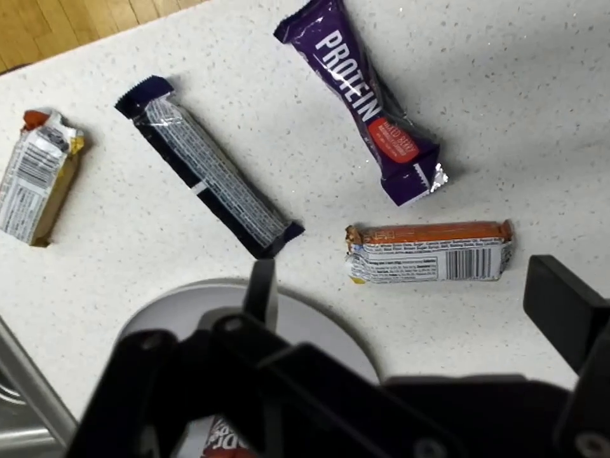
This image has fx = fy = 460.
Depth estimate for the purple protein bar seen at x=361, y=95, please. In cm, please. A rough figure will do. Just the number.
28
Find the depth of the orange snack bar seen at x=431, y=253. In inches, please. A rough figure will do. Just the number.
13
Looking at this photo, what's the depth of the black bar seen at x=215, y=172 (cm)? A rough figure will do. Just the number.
34
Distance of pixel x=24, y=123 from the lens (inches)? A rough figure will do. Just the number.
14
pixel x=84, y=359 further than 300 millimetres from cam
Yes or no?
yes
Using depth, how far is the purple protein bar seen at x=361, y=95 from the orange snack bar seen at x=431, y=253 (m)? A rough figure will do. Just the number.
0.13
